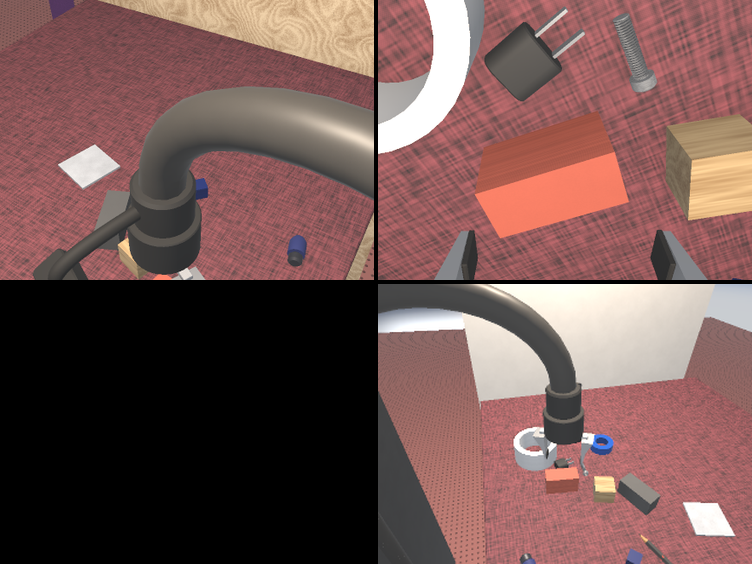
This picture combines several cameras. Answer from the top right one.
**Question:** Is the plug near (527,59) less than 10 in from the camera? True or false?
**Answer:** True

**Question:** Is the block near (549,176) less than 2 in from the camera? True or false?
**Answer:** False

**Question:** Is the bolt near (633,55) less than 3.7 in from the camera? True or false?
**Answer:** False

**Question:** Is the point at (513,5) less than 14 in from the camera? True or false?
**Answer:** True

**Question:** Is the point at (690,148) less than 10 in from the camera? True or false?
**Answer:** True

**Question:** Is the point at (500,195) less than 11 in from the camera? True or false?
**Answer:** True

